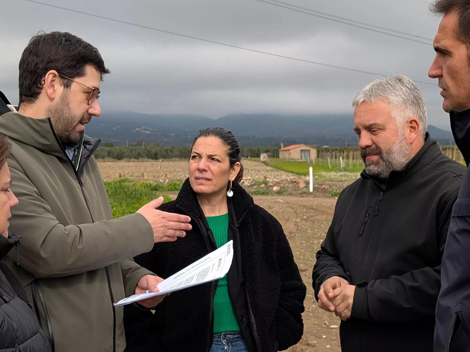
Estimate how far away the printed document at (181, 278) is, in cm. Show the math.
Edge pixels: (115, 306), (232, 242)
Real size ≈ 34.2 cm
Size in the image = sqrt((232 - 115)^2 + (306 - 242)^2) = 133 px
Focal length ≈ 710 px
Distance from the camera = focal length * real size / size in the image = 710 * 34.2 / 133 = 182.6 cm
